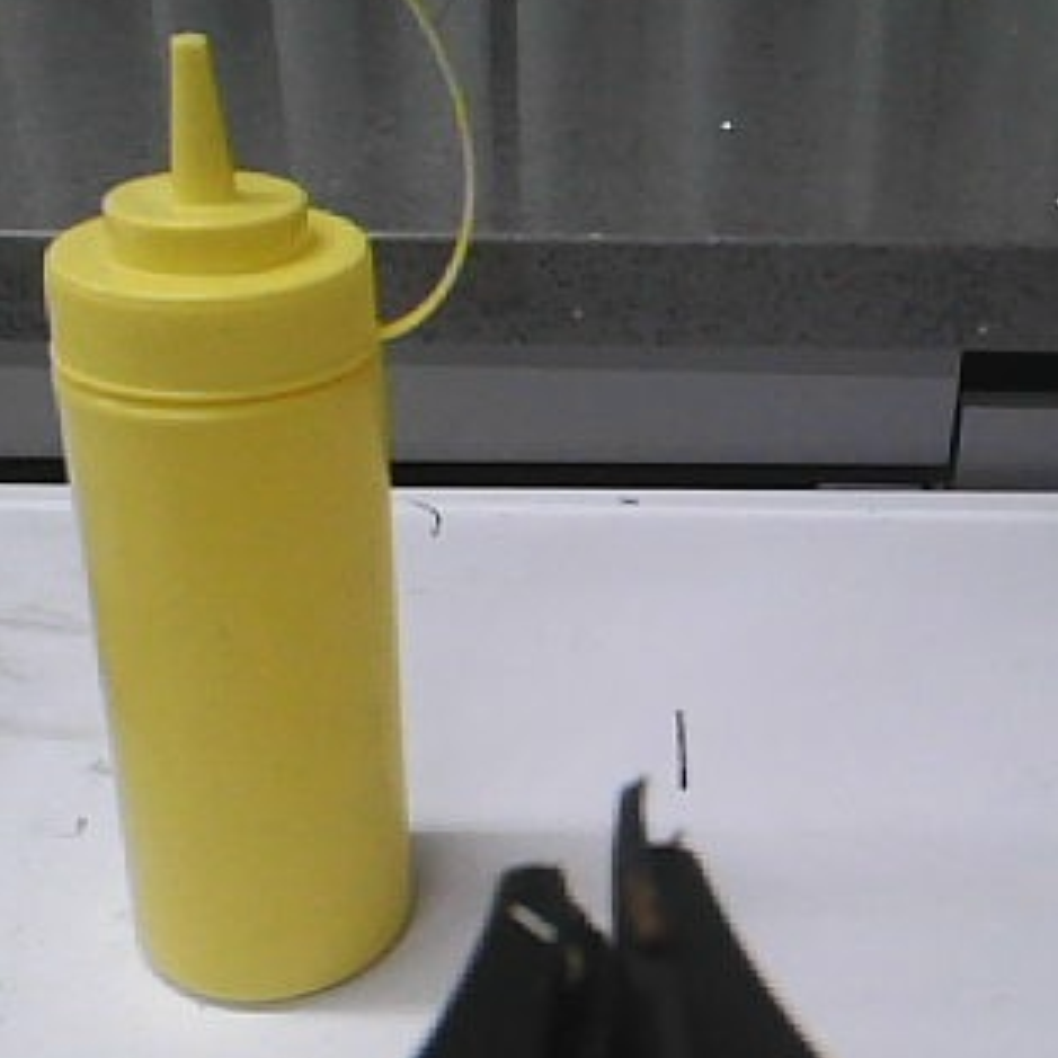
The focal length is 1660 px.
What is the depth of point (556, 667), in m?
0.49
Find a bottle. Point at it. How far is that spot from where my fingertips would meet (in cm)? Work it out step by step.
Where the fingertips would meet: at (617, 988), depth ≈ 11.7 cm
Bottle: at (221, 336), depth ≈ 29.7 cm
Forward = object depth - fingertip depth = 29.7 - 11.7 = 18.0 cm
Right of the fingertips ≈ -6.6 cm
Down from the fingertips ≈ -6.7 cm
Straight-line distance = √(forward² + right² + down²) = √(18.0² + (-6.6)² + (-6.7)²) = 20.3 cm
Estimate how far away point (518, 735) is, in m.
0.46
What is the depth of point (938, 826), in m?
0.42
